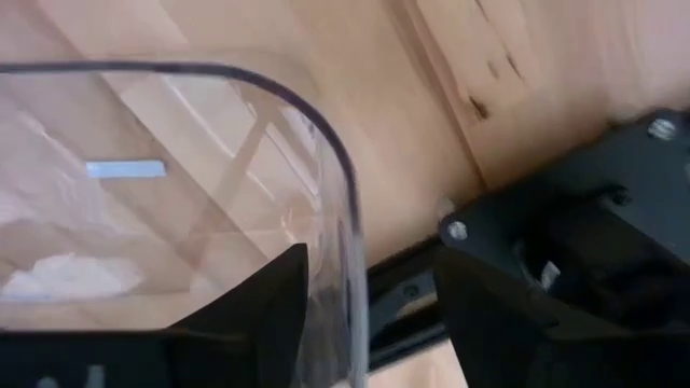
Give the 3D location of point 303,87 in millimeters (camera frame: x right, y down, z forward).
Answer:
(-21, -55, 179)

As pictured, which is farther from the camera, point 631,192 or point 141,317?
point 141,317

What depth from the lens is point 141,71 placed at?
0.563 feet

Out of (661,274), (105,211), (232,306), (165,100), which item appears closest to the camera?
(232,306)

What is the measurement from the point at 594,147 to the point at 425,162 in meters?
0.09

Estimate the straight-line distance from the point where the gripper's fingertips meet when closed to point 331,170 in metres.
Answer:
0.10

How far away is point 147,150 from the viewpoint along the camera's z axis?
0.19 metres

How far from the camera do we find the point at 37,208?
20.5 centimetres

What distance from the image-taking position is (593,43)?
174 millimetres

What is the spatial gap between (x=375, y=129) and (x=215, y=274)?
0.14 metres

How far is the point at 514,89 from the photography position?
0.18m

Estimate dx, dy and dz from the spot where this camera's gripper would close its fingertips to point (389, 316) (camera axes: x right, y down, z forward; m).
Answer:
(0.019, 0.060, 0.119)

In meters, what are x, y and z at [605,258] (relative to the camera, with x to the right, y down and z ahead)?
(0.110, 0.026, 0.146)

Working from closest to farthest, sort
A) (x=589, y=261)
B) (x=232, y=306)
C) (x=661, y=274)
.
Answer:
(x=232, y=306) → (x=661, y=274) → (x=589, y=261)

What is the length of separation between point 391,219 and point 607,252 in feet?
0.36

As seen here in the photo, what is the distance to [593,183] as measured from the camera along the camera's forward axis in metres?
0.18

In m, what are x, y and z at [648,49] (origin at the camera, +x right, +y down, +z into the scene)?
(0.154, -0.075, 0.176)

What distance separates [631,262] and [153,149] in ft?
0.76

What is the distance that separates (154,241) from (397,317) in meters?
0.17

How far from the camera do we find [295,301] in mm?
86

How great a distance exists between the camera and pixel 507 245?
0.633ft

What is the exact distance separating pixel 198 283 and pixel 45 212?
0.323 feet

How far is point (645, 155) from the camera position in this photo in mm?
172

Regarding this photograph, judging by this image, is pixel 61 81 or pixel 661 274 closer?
pixel 661 274

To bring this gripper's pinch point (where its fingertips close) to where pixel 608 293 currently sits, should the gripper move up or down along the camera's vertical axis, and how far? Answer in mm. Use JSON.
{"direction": "down", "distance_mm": 23}

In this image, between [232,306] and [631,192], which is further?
[631,192]

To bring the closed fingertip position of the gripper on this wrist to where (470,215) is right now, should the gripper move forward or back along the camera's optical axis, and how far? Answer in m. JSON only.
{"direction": "forward", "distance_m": 0.082}
